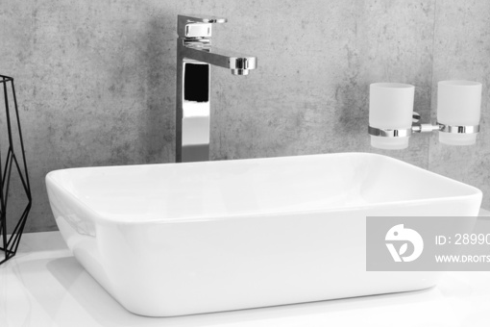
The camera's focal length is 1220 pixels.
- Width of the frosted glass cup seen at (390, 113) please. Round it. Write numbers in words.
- six centimetres
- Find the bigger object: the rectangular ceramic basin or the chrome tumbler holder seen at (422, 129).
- the rectangular ceramic basin
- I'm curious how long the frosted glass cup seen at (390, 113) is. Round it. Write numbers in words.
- nine centimetres
